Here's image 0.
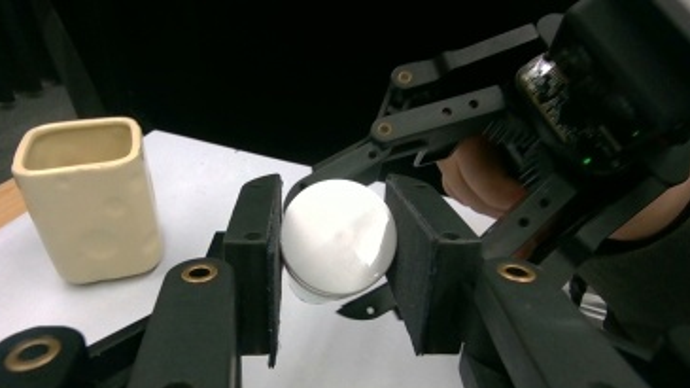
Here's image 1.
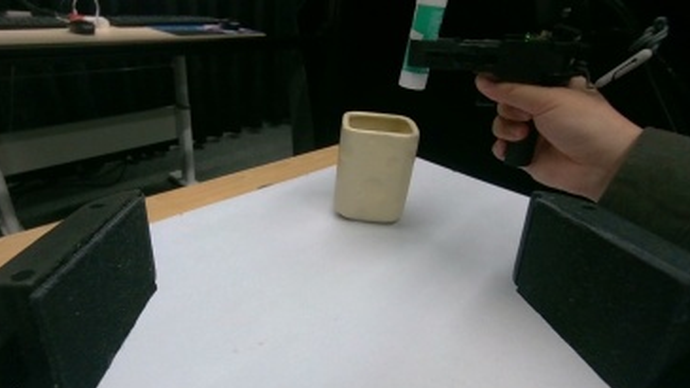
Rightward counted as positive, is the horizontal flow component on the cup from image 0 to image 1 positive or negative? Positive.
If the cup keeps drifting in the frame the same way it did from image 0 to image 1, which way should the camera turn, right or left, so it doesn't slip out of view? Right.
